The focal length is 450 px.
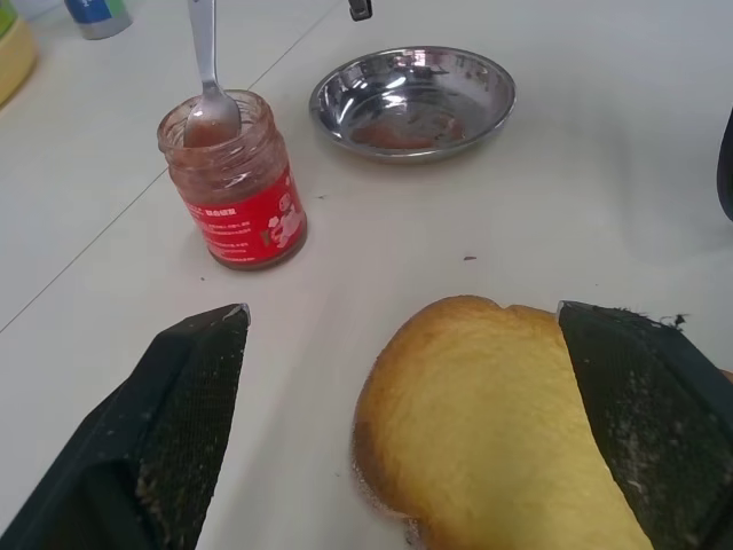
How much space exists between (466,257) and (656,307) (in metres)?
0.09

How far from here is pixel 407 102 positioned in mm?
338

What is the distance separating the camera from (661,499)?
0.221 feet

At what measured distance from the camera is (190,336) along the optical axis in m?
0.08

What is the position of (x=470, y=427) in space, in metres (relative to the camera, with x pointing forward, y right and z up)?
(0.160, 0.037, -0.053)

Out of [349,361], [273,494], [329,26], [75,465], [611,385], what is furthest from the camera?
[329,26]

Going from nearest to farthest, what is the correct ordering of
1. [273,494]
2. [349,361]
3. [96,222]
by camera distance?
[273,494] < [349,361] < [96,222]

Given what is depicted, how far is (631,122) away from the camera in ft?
0.96

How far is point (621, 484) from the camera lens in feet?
0.26

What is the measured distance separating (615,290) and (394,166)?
5.92 inches

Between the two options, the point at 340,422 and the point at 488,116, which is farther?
the point at 488,116

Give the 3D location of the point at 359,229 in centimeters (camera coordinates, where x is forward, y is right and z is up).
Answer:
(26.0, -0.4, 2.7)

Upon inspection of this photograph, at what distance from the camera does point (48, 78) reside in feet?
1.48

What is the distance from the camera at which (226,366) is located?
8.6 centimetres

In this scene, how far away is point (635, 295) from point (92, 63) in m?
0.54

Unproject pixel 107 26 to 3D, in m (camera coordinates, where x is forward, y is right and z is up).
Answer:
(0.499, -0.291, 0.282)

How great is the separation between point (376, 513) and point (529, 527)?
0.05 metres

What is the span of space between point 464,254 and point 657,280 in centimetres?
9.2

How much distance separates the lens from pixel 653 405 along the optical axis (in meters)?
0.07

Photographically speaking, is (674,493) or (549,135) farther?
(549,135)

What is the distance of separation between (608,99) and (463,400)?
0.26 meters

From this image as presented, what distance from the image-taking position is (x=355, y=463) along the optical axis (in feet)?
0.53

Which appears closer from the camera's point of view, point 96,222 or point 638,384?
point 638,384
